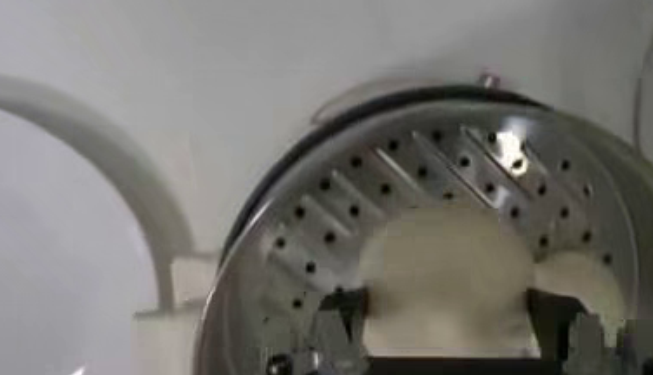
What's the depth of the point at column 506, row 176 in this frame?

Somewhere near 35.0 centimeters.

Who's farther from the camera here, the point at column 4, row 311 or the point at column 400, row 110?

The point at column 4, row 311 is deeper.

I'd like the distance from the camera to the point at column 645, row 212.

About 33.5 centimeters.

